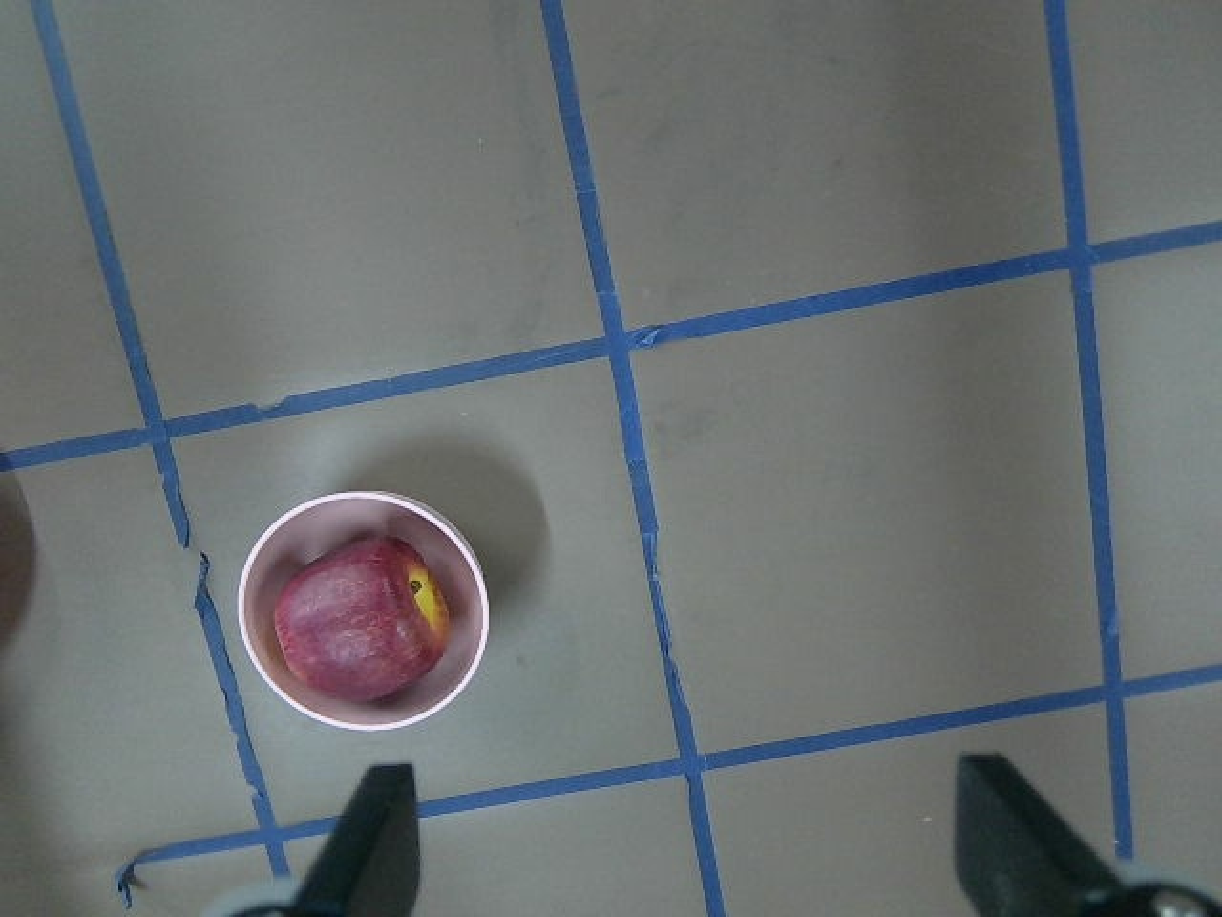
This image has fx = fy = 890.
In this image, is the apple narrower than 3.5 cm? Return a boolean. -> False
